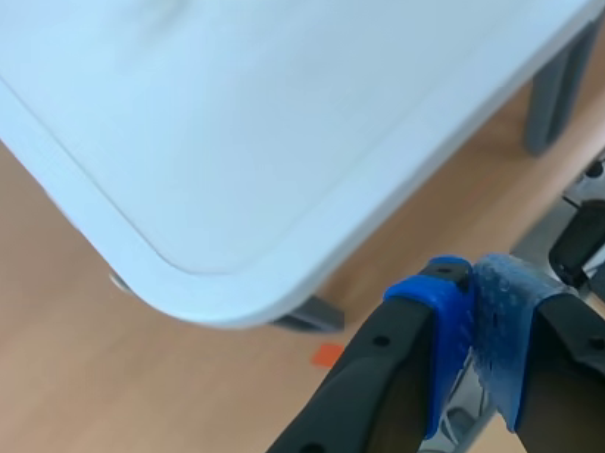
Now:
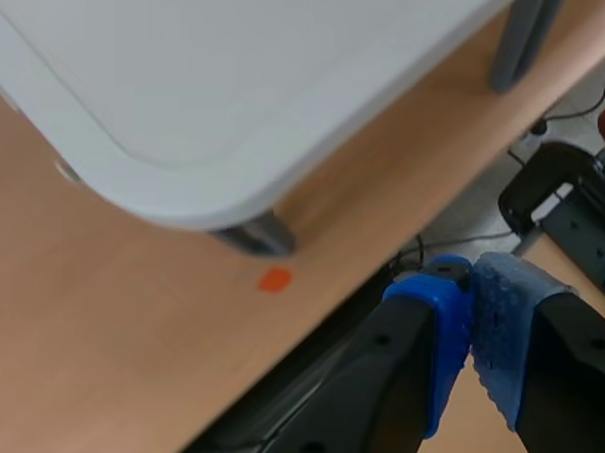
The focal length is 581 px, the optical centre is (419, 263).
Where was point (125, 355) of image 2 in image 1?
[192, 434]
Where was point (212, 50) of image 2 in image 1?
[243, 161]
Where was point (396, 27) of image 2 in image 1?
[412, 122]
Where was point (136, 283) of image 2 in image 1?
[199, 364]
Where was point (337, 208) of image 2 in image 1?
[384, 280]
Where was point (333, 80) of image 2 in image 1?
[355, 179]
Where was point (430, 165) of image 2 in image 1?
[472, 231]
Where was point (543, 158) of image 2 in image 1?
[587, 214]
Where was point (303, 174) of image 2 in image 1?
[333, 268]
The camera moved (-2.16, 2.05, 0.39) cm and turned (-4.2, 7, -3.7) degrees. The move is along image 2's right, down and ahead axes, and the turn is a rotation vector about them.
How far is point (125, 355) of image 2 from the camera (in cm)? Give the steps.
Same point in image 1: (192, 434)
Lens distortion: small
With the camera's turn undone = (192, 434) rotated by (4.2, -7, 3.7) degrees = (101, 379)
Disparity in x = 101 - 125 = -24 px
Pixels from centre = 101 - 419 = -318 px
Depth = (focal length * move right - pixels from centre * move ahead) / disparity = (581 * (-2.16) - (-318) * 0.39) / (-24) = (-1254.96 - (-124.02)) / (-24) = -1130.94 / (-24) = 47.1 cm
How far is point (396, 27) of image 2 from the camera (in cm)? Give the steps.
Same point in image 1: (412, 122)
Lens distortion: small
With the camera's turn undone = (412, 122) rotated by (4.2, -7, 3.7) degrees = (350, 72)
Disparity in x = 350 - 396 = -46 px
Pixels from centre = 350 - 419 = -69 px
Depth = (focal length * move right - pixels from centre * move ahead) / disparity = (581 * (-2.16) - (-69) * 0.39) / (-46) = (-1254.96 - (-26.91)) / (-46) = -1228.05 / (-46) = 26.7 cm
